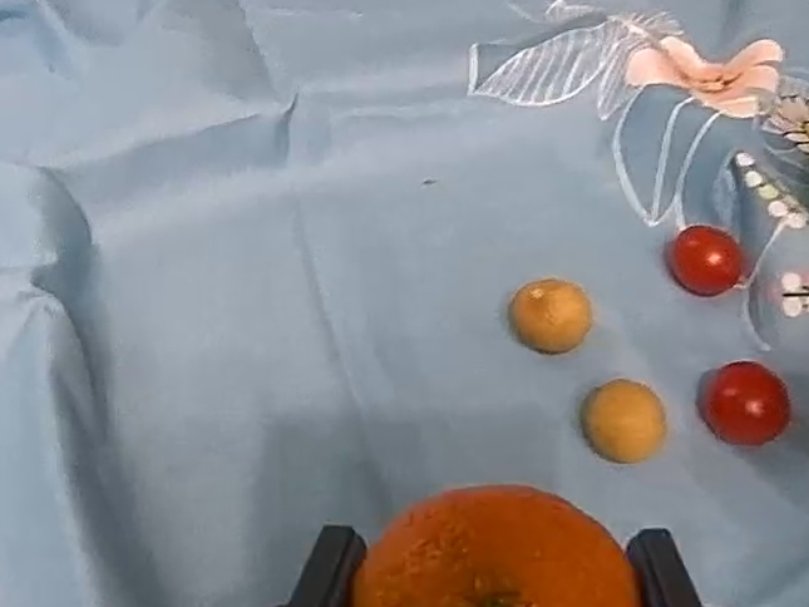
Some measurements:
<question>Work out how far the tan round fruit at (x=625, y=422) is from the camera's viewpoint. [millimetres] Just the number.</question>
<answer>240</answer>
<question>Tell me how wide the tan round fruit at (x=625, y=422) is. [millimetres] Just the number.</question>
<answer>27</answer>
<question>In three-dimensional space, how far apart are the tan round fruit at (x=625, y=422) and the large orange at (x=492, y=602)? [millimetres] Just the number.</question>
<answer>154</answer>
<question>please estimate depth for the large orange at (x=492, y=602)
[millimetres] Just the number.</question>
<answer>91</answer>
